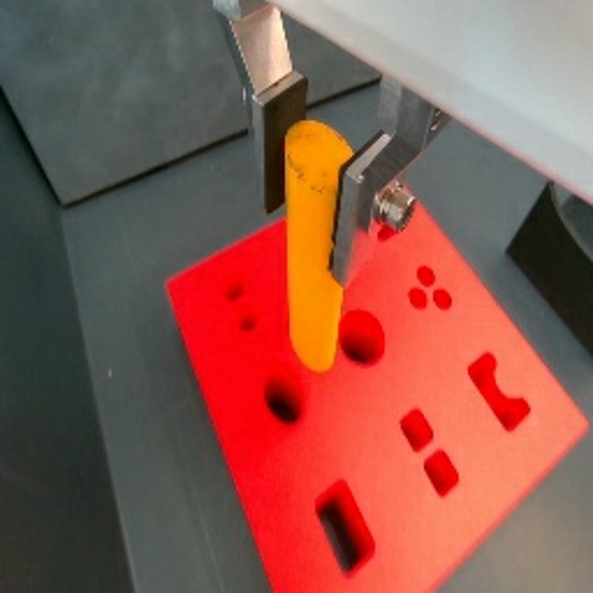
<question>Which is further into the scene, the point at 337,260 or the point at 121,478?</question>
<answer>The point at 121,478</answer>
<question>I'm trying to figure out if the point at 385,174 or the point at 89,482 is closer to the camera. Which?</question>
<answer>The point at 385,174</answer>
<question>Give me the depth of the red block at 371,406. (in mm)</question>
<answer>252 millimetres</answer>
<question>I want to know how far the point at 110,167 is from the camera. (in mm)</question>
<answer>392 millimetres</answer>
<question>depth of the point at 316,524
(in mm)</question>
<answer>219 millimetres</answer>
